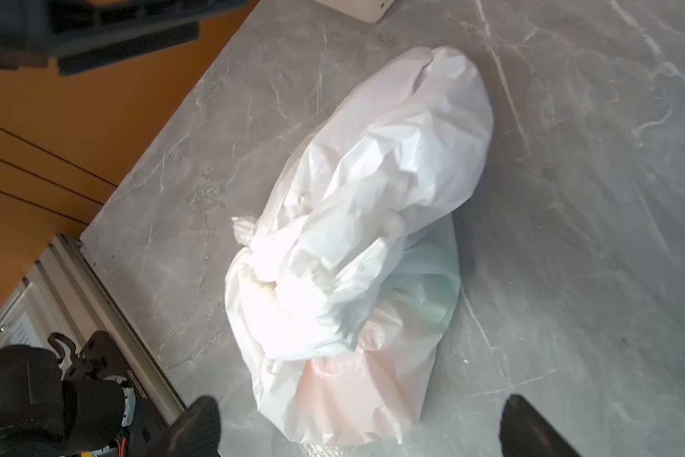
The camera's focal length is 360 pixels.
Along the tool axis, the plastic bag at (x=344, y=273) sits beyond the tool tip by 0.072 meters.
